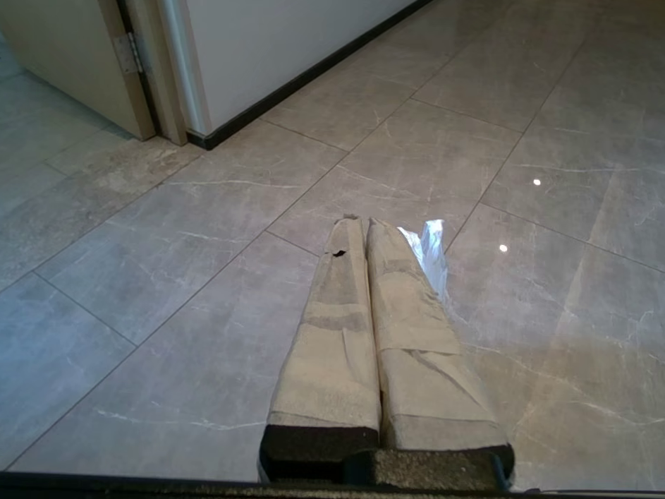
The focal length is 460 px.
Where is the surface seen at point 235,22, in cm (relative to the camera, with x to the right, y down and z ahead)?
(-27.7, -64.2, 128.1)

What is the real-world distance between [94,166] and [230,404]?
0.892 m

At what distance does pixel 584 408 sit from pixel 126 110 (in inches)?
55.15

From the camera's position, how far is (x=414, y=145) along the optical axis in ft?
4.660

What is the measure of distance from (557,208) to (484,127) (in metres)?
0.412

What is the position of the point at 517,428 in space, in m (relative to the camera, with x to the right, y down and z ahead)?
(0.323, 0.315, 0.803)

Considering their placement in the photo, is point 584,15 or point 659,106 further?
point 584,15

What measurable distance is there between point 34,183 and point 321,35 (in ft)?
3.543

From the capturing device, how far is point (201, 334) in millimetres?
925

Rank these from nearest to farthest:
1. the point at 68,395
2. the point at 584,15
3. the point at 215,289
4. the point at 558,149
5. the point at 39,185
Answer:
1. the point at 68,395
2. the point at 215,289
3. the point at 39,185
4. the point at 558,149
5. the point at 584,15

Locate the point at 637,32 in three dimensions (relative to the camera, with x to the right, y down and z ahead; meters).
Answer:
(1.378, -0.984, 2.104)

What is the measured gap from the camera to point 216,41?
1.249m

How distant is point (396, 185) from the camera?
1.278m

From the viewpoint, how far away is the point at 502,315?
97.6 centimetres

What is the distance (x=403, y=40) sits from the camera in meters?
1.992

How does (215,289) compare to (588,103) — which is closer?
(215,289)

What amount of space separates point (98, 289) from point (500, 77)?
5.156 feet

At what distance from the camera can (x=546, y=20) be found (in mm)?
2185

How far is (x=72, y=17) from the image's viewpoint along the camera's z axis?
4.129 ft

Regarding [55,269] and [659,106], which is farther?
[659,106]

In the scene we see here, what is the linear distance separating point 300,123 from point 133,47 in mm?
533

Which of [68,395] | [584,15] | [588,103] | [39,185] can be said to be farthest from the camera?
[584,15]

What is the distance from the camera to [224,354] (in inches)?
35.13
